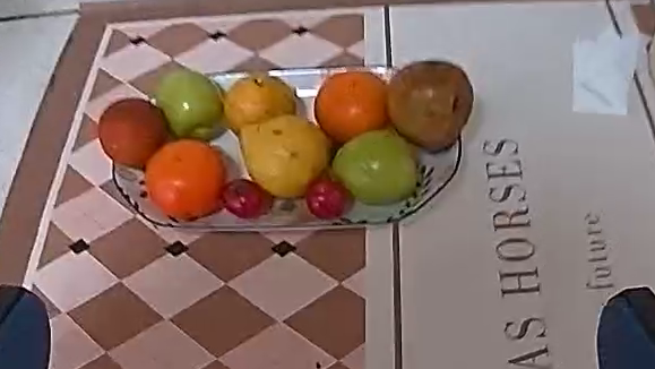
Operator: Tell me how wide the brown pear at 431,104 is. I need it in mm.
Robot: 63 mm.
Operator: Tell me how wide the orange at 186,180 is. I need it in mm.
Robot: 64 mm.
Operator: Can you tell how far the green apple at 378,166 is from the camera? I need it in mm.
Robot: 496 mm.
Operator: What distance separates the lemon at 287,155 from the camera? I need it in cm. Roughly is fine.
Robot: 50 cm.
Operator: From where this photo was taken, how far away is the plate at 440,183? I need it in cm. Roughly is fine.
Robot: 50 cm.
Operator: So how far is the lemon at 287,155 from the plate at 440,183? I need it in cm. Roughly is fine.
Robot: 11 cm.
